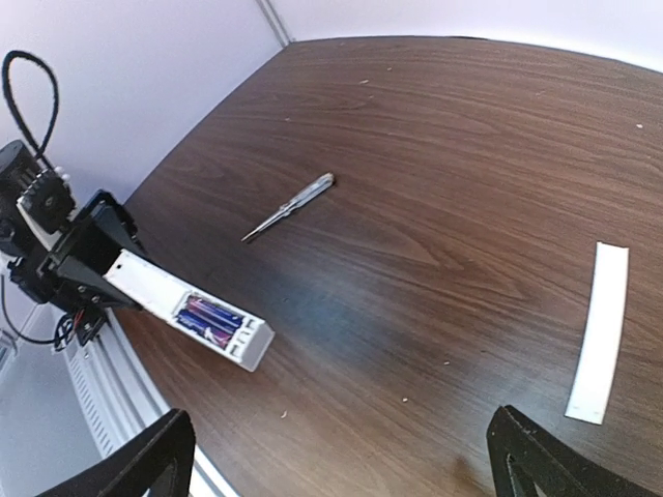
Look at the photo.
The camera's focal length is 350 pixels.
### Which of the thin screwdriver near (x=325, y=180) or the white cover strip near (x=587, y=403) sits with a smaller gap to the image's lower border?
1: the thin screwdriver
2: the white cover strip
2

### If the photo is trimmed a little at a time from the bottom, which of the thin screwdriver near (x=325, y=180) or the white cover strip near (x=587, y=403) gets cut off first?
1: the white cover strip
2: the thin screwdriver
1

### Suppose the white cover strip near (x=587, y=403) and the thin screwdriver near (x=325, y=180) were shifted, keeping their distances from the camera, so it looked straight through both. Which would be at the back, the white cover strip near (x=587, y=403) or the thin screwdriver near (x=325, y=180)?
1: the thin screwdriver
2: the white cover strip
1

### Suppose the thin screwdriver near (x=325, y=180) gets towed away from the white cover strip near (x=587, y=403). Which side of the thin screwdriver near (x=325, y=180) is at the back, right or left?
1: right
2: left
1

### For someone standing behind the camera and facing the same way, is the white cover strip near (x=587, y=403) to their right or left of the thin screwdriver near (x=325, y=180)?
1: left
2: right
2

